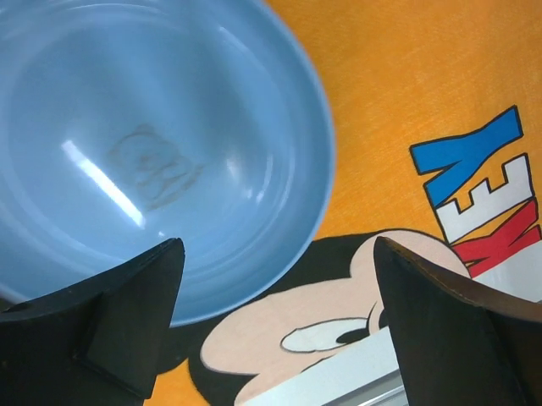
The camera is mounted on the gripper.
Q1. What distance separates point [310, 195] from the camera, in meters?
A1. Roughly 0.19 m.

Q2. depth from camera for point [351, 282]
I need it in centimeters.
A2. Roughly 26 cm from the viewpoint.

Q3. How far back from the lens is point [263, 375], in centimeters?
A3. It's roughly 30 cm from the lens.

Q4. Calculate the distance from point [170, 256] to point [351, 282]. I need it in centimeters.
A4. I get 17 cm.

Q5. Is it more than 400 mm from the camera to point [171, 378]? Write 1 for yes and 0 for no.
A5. 0

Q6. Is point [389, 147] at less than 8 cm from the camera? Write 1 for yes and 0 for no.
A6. 0

